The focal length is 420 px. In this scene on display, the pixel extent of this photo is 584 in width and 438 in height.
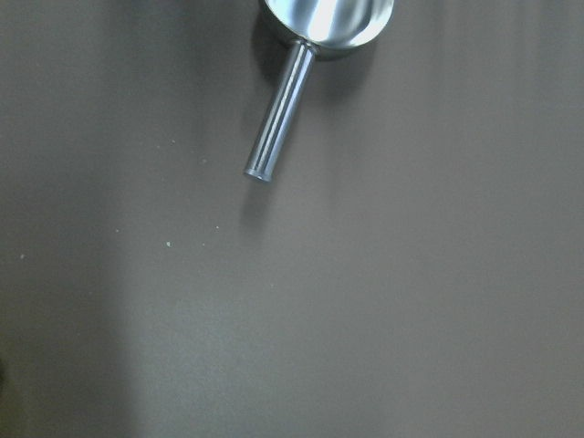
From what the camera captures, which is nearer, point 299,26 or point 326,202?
point 299,26

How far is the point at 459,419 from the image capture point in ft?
1.198

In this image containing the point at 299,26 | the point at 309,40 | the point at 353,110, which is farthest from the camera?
the point at 353,110

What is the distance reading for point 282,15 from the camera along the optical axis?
0.284 metres

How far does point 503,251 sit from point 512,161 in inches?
3.03

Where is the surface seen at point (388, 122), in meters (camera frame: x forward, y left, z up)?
(0.333, -0.075, 0.075)

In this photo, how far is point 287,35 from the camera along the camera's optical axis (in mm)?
273

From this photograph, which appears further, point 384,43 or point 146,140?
point 384,43

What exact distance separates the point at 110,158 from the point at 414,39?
247 mm

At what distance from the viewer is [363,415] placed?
13.68 inches

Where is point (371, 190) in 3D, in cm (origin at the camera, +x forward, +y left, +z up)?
(33.4, -6.2, 2.2)

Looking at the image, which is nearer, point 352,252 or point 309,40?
point 309,40

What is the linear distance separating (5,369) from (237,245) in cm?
18.1

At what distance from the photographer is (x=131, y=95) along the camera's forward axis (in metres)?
0.294

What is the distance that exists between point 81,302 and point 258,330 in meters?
0.129

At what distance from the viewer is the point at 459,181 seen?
13.70 inches

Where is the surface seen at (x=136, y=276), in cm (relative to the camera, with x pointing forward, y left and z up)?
(30.4, 11.3, -4.3)

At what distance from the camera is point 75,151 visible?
0.951ft

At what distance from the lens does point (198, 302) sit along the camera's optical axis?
314 mm

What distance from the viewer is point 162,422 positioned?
0.316 meters

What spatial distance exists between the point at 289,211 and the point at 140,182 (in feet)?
0.360

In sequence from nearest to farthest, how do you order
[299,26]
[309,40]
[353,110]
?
[309,40]
[299,26]
[353,110]

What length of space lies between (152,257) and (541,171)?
328mm
